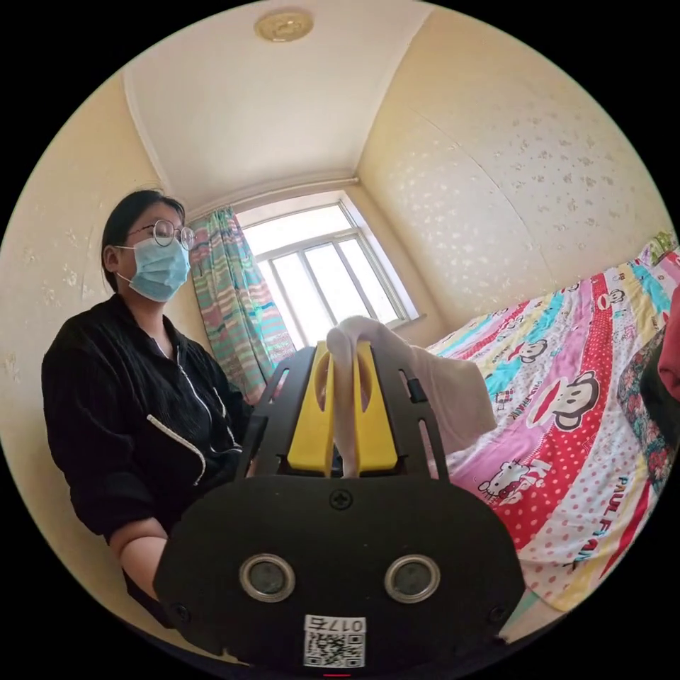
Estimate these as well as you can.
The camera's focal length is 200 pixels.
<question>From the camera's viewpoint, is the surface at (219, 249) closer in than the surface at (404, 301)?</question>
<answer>Yes.</answer>
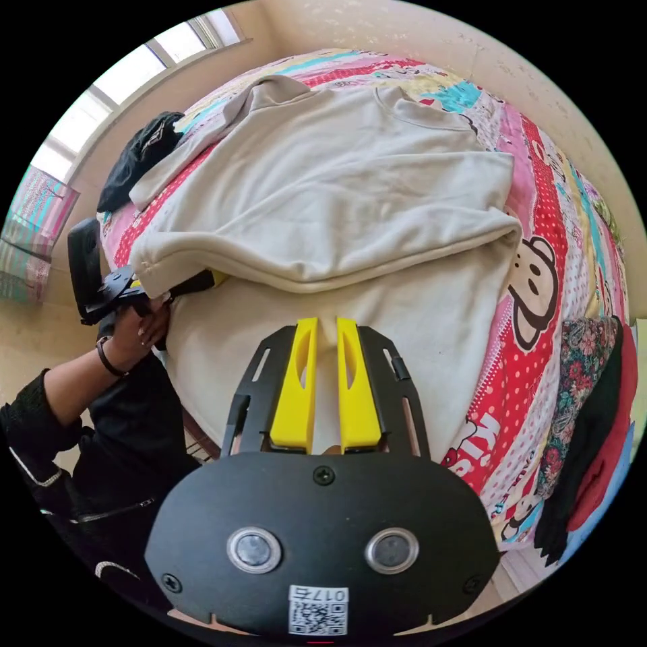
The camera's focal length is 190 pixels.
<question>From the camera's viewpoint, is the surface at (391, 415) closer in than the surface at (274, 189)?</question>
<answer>Yes.</answer>
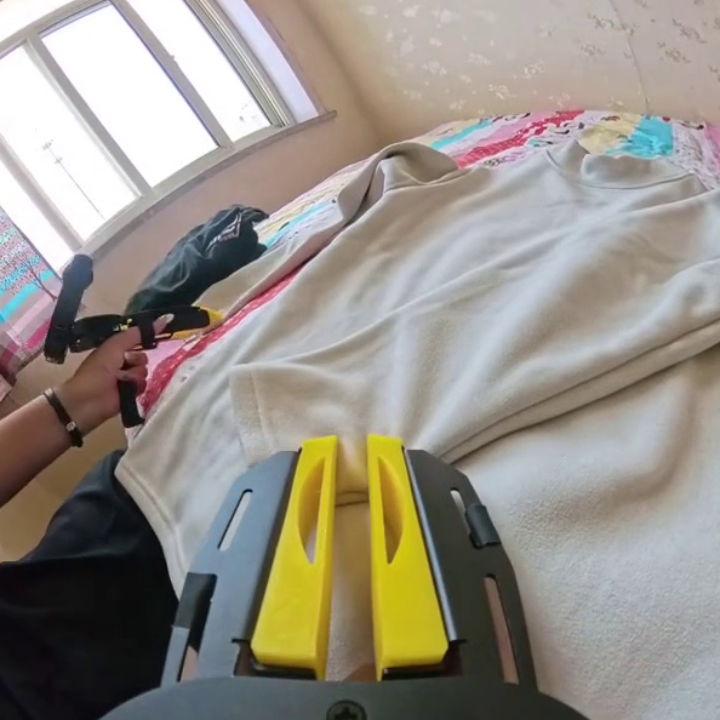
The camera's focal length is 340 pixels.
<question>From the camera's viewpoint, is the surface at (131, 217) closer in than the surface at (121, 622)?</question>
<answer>No.</answer>
